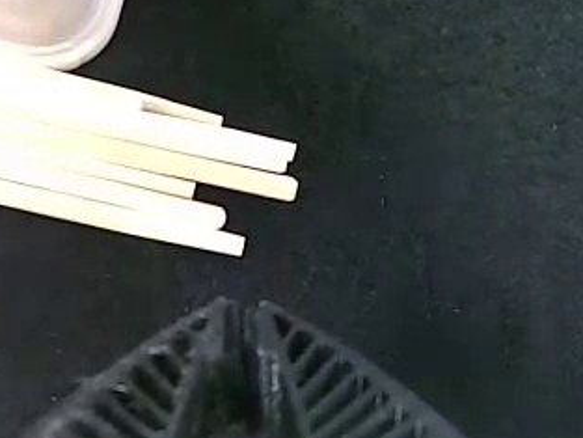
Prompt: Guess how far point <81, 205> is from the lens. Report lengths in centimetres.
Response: Approx. 19.4cm

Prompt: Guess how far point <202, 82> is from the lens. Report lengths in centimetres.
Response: Approx. 20.9cm

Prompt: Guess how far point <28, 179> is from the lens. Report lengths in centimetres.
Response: Approx. 19.5cm

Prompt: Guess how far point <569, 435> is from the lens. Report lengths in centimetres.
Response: Approx. 18.5cm

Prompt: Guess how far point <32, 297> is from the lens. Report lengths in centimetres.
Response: Approx. 18.8cm

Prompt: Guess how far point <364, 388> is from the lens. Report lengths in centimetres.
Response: Approx. 11.3cm

